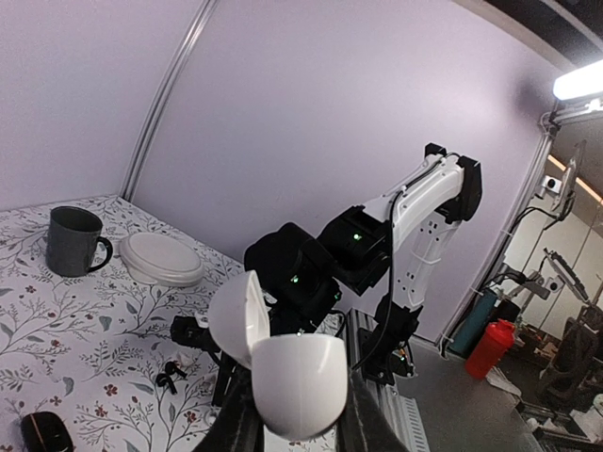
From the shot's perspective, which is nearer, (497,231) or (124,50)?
(124,50)

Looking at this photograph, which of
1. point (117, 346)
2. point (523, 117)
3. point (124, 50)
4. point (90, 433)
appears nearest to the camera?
point (90, 433)

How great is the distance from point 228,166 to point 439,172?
0.572 metres

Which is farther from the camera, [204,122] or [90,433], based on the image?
[204,122]

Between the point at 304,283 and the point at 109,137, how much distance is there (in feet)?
2.255

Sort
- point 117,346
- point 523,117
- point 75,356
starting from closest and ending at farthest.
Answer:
point 75,356 < point 117,346 < point 523,117

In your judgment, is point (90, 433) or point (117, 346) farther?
point (117, 346)

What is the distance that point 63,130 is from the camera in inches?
21.13

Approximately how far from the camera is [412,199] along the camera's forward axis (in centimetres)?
38.2

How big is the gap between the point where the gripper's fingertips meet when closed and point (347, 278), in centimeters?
24.5

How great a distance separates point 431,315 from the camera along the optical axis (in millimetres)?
831

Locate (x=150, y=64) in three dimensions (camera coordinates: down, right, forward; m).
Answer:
(-0.410, -0.387, 0.709)

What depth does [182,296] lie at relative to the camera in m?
0.546

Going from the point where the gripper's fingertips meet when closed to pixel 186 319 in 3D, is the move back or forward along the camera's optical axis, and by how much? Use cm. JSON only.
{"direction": "forward", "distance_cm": 19.5}

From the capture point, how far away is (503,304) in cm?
81.1

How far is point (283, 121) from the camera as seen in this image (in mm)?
797

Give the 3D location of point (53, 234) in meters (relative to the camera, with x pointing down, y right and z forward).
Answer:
(0.018, -0.367, 0.384)

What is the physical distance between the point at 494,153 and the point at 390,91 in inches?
12.78

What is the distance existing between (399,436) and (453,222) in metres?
0.359

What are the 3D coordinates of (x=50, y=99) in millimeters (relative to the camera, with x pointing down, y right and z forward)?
(-238, -482, 463)

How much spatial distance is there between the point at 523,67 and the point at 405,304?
0.747 meters

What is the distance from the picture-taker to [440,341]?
0.824 m

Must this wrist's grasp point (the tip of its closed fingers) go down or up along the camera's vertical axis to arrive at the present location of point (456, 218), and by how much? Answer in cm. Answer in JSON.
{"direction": "up", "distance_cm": 5.6}

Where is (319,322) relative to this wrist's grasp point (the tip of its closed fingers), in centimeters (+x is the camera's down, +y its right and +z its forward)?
(6.1, 2.3, 25.3)

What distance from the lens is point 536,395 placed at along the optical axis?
182.1 cm

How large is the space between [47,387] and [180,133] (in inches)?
29.11

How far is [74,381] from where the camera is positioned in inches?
10.37
